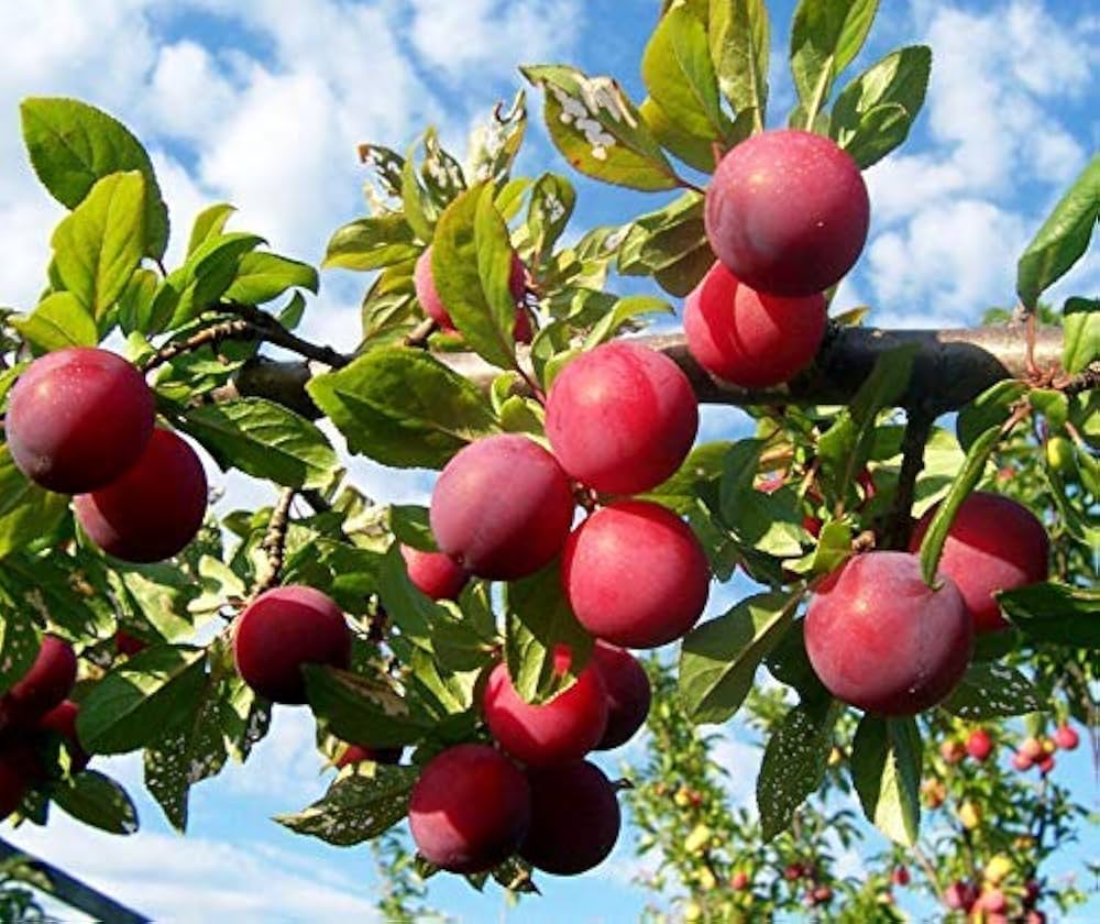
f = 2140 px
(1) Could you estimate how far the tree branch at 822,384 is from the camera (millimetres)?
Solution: 636 millimetres
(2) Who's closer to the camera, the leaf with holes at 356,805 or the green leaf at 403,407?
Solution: The green leaf
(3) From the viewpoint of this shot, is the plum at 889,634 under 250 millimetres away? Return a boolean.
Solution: False
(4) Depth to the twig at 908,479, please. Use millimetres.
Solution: 617 millimetres
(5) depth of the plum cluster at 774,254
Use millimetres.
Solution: 571 millimetres
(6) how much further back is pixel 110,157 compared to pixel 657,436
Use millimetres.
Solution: 103 millimetres
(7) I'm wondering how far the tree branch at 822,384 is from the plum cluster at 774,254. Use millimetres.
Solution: 76 millimetres
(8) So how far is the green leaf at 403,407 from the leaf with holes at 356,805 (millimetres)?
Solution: 173 millimetres
